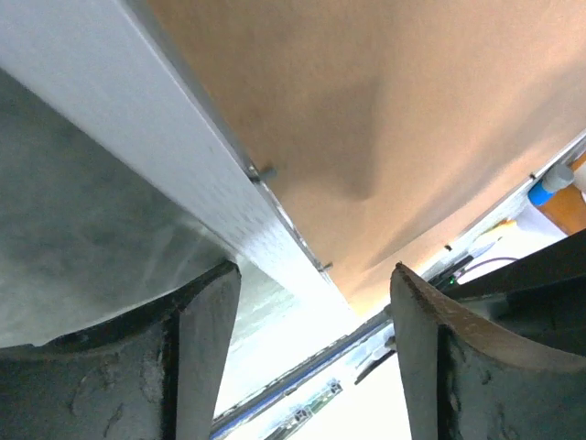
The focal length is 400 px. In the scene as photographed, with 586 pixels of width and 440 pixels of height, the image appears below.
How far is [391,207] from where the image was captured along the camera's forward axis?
193 mm

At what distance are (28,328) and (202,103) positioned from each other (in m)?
0.08

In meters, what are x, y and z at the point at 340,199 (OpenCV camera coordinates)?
(0.018, -0.008, 0.147)

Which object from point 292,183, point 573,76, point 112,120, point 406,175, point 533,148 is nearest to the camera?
point 112,120

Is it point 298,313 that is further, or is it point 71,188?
point 298,313

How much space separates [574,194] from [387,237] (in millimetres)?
525

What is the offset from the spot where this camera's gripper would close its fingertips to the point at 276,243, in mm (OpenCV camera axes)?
(-13, -11, -20)

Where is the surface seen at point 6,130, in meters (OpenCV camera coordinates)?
(-0.047, -0.015, 0.070)

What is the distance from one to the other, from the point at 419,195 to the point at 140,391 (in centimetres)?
17.1

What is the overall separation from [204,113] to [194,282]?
0.190 ft

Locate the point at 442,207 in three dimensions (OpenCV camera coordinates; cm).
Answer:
(10.2, -0.8, 26.2)

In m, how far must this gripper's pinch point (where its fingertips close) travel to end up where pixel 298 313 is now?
0.13

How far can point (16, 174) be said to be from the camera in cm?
7.7

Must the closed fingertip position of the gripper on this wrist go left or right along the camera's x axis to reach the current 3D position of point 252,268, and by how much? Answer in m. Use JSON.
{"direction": "left", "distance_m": 0.024}

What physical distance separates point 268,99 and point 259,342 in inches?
8.03

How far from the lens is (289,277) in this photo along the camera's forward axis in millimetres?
162

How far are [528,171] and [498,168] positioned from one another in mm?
112

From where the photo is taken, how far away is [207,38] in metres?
0.07

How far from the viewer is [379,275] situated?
0.953ft

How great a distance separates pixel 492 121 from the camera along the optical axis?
0.19m

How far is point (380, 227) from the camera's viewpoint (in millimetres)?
204

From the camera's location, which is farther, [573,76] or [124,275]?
[573,76]

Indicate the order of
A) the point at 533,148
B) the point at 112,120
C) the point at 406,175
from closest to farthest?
the point at 112,120 → the point at 406,175 → the point at 533,148

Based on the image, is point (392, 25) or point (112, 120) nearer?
point (112, 120)

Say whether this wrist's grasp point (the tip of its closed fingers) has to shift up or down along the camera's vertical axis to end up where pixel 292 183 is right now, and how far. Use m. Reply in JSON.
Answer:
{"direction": "up", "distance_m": 0.029}

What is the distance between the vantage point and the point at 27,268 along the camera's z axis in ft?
0.31

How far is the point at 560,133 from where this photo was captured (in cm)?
31.9
